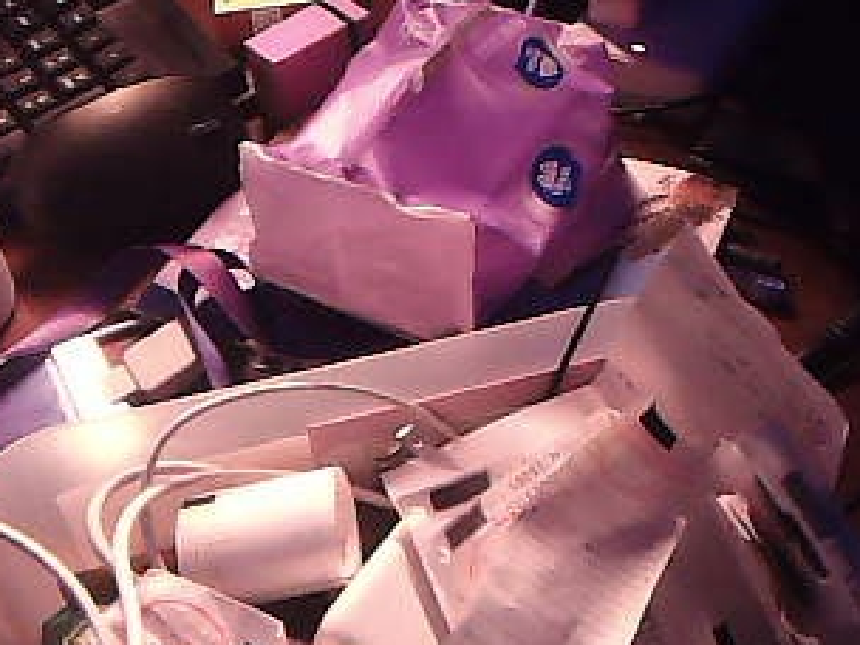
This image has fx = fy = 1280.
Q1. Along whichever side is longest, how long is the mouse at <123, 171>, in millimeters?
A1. Around 96 millimeters

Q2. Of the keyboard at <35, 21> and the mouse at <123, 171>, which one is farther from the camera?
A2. The keyboard

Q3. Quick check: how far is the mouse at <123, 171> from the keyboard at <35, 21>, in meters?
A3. Around 0.13 meters

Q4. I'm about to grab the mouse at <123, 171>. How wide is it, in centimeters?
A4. Around 6 centimeters

